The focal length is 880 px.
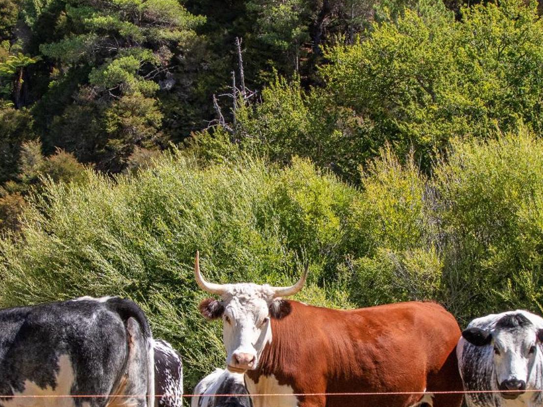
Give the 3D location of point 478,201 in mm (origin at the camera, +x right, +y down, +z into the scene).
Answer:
(5901, -42, 25916)

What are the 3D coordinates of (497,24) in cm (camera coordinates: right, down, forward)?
(990, -787, 4043)

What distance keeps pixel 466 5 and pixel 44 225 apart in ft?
87.5

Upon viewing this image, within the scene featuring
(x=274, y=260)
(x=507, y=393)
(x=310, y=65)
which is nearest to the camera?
(x=507, y=393)

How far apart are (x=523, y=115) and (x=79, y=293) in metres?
19.3

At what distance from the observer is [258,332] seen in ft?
33.3

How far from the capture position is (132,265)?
28.2 meters

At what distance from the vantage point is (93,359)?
342 inches

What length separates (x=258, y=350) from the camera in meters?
10.2

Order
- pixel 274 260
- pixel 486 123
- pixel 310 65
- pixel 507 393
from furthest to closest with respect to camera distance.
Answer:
1. pixel 310 65
2. pixel 486 123
3. pixel 274 260
4. pixel 507 393

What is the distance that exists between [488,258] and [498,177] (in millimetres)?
2518

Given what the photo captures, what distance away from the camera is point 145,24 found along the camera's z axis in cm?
6102

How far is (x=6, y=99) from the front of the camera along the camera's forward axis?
73.6 meters

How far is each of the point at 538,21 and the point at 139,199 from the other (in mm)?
20857

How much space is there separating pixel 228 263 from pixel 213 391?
13275 millimetres

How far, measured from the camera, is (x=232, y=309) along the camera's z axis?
10157 mm

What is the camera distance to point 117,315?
9.02 meters

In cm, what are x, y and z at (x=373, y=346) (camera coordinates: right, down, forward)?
(128, 180, 1117)

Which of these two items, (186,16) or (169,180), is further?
(186,16)

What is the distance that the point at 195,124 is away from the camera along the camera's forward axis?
2262 inches

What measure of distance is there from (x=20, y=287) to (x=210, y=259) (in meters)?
8.07

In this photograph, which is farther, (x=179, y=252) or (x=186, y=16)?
(x=186, y=16)

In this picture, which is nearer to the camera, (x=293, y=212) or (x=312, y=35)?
(x=293, y=212)
